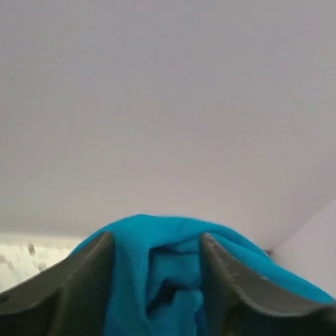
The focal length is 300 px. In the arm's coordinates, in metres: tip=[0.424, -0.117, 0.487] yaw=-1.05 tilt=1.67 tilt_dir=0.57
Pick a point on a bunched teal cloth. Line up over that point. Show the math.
Bunched teal cloth: at (167, 302)
Spot straight below the gripper: (155, 238)
Gap right in the image ≈ 0.013 m
Gap up in the image ≈ -0.024 m
Image right, in the arm's axes = (cos(yaw), sin(yaw)) = (cos(-1.05), sin(-1.05)) = (0.498, -0.867)
Image up, in the arm's axes = (-sin(yaw), cos(yaw)) = (0.867, 0.498)
Move = gap right × image right + gap up × image up = 0.013 × (0.498, -0.867) + (-0.024) × (0.867, 0.498) = (-0.014, -0.023) m
Goal = tip + move = (0.424, -0.117) + (-0.014, -0.023) = (0.410, -0.140) m
Distance to move = √((-0.014)² + (-0.023)²) = 0.027 m
Lined up already (within 0.02 m)? 0.027 ≥ 0.02, so no
